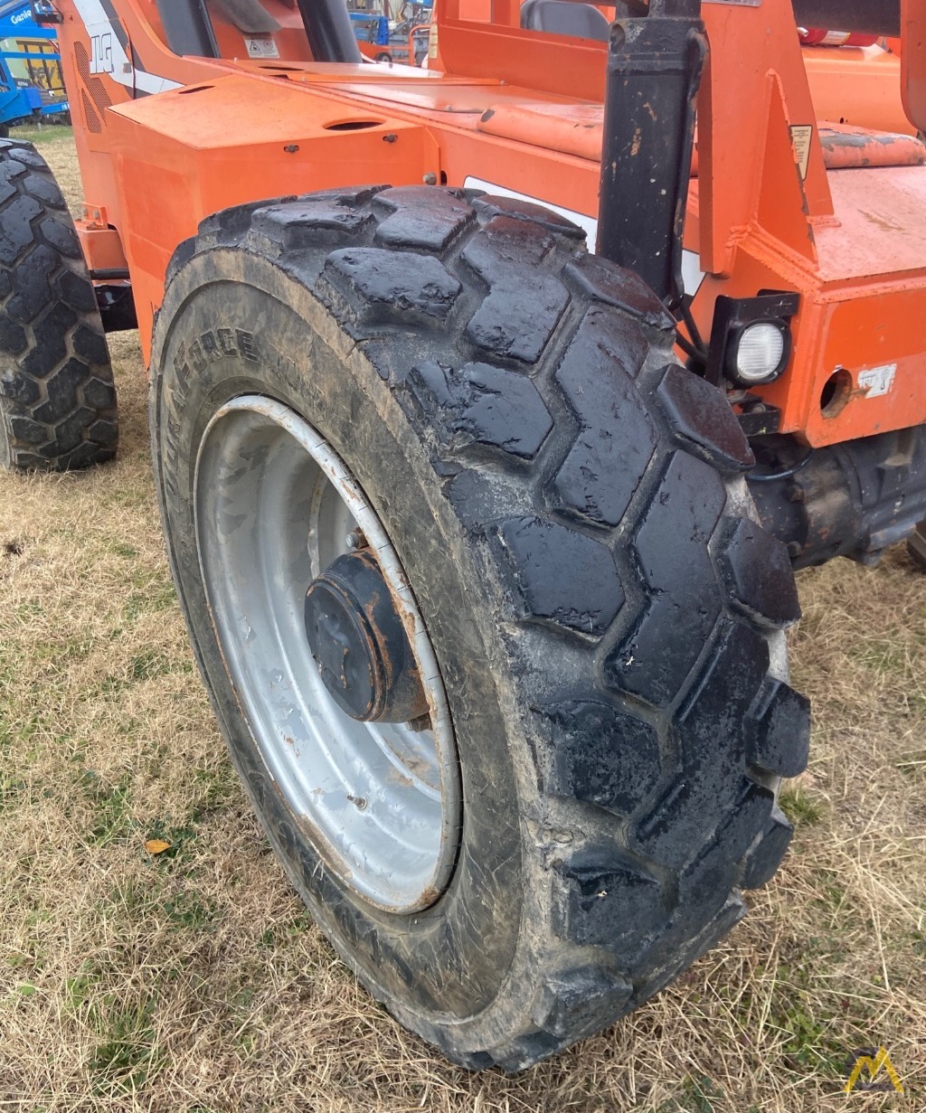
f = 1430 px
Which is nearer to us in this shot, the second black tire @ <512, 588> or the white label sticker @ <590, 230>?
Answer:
the second black tire
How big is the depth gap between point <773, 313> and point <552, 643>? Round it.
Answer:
1ft
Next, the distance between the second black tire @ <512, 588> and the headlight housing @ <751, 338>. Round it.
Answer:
2ft
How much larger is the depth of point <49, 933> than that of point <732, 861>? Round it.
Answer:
2ft
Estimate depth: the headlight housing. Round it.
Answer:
7ft
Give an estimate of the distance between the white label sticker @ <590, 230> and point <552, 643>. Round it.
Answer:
3ft
